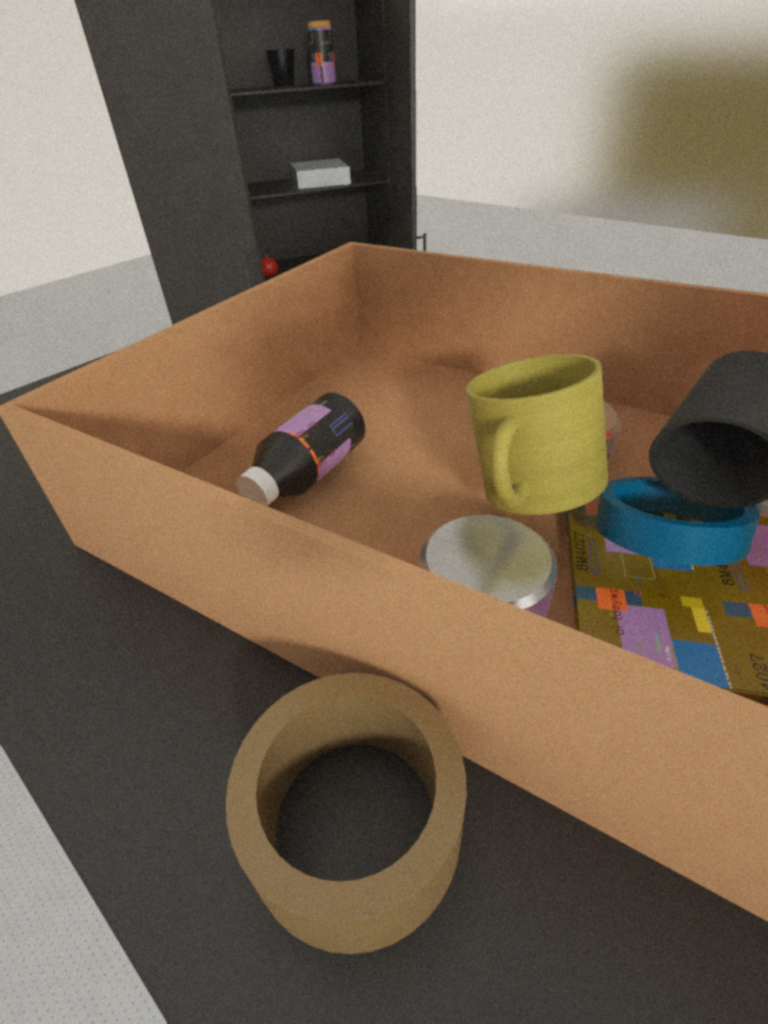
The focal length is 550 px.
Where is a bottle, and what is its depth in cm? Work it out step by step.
Pixel: (303, 449)
Edges: (279, 427), (320, 477)
Size in pixels = √((320 − 279)² + (477 − 427)²) = 65 px
Real size ≈ 5.1 cm
Depth = focal length × real size ÷ size in pixels = 550 × 5.1 ÷ 65 = 43.2 cm
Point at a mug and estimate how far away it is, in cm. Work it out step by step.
Pixel: (543, 434)
Edges: (477, 446), (604, 425)
Size in pixels = √((604 − 477)² + (446 − 425)²) = 129 px
Real size ≈ 8.0 cm
Depth = focal length × real size ÷ size in pixels = 550 × 8.0 ÷ 129 = 34.1 cm
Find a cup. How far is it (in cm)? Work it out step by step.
Pixel: (719, 448)
Edges: (708, 366), (708, 505)
Size in pixels = 505 − 366 = 139 px
Real size ≈ 8.8 cm
Depth = focal length × real size ÷ size in pixels = 550 × 8.8 ÷ 139 = 34.8 cm
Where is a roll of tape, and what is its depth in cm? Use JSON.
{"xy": [302, 741], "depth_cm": 26.9}
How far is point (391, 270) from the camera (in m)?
0.583
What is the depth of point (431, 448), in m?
0.495
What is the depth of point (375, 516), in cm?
42.7
